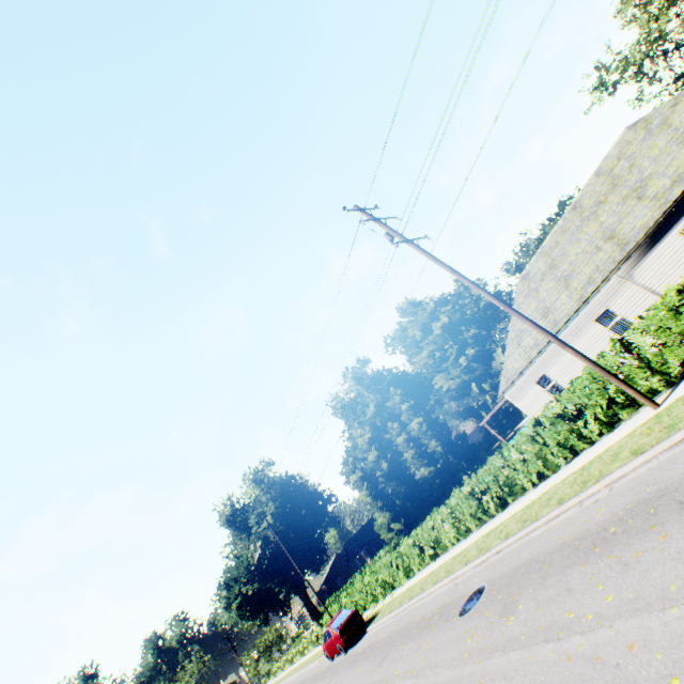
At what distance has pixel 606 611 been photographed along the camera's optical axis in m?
4.98

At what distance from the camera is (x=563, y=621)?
5.62 m

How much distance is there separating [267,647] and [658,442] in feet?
297

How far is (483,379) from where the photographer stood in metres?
50.8

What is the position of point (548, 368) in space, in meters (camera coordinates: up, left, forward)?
(-1.56, -12.35, 20.42)

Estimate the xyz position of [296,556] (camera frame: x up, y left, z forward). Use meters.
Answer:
(-28.67, 6.08, 45.75)

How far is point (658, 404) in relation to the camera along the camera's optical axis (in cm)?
910

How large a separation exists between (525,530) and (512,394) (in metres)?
13.6

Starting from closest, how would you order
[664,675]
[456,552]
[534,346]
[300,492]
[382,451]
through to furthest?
1. [664,675]
2. [456,552]
3. [534,346]
4. [382,451]
5. [300,492]

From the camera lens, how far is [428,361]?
54.2 metres

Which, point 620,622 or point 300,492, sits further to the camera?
point 300,492

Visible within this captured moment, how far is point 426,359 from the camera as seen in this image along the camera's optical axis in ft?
177

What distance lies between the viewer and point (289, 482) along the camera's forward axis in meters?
57.8

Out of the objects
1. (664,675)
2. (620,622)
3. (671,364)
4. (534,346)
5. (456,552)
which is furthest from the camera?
(534,346)

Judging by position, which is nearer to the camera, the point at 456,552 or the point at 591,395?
the point at 591,395

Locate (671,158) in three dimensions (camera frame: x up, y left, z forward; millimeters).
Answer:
(8181, -14717, 15266)

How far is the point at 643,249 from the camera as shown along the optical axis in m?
15.9

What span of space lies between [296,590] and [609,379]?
5131cm

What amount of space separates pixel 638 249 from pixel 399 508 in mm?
35711

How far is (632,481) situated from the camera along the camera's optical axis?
293 inches

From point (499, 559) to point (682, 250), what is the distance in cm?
1538

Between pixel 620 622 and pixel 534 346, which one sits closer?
pixel 620 622

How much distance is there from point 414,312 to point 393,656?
47.8 metres
